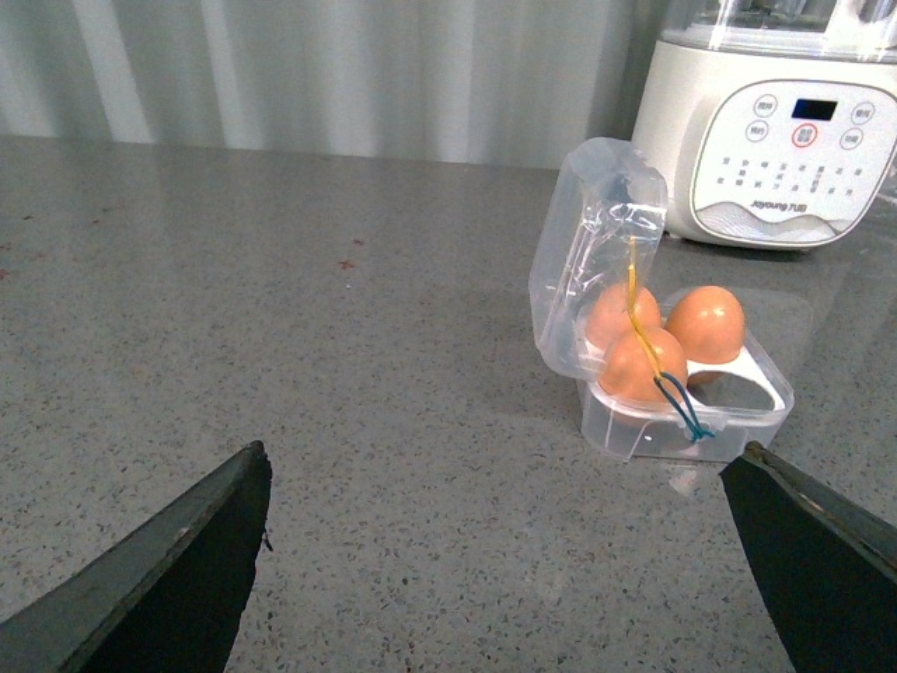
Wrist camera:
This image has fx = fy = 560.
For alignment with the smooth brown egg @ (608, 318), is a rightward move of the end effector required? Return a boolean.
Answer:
True
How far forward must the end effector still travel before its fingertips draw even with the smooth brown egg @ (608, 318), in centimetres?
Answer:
14.5 cm
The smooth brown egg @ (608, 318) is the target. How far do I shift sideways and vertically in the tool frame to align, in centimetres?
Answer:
6.4 cm right, then 4.6 cm down
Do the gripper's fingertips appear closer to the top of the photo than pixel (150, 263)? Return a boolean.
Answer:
False
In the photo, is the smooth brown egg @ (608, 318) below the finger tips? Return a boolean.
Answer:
False
